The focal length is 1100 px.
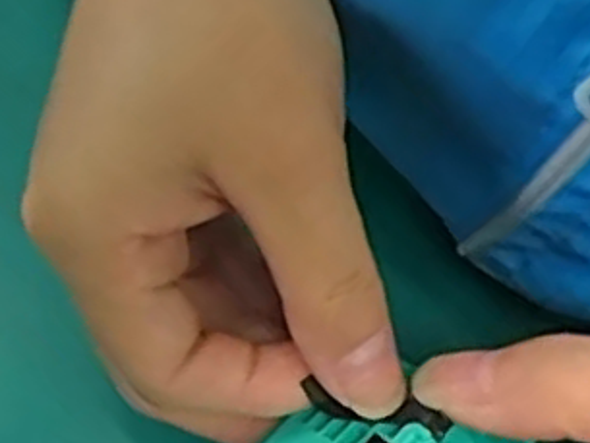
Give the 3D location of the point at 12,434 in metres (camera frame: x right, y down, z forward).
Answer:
(-0.081, 0.061, 0.312)

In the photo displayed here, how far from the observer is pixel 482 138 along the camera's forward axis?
248 millimetres

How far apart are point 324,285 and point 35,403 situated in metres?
0.13

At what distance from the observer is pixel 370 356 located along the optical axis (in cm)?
23.3

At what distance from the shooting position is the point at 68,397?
31.7 cm

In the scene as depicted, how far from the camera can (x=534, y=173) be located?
0.24 meters

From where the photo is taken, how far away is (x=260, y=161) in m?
0.22

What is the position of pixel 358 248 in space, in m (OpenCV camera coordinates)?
(0.013, 0.006, 0.227)

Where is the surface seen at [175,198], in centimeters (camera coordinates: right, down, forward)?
(-2.4, -0.5, 22.2)

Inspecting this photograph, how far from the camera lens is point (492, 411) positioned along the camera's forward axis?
0.22 meters

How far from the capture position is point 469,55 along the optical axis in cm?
22.8

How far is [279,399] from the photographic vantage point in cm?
24.0

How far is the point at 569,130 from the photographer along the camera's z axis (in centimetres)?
22.2
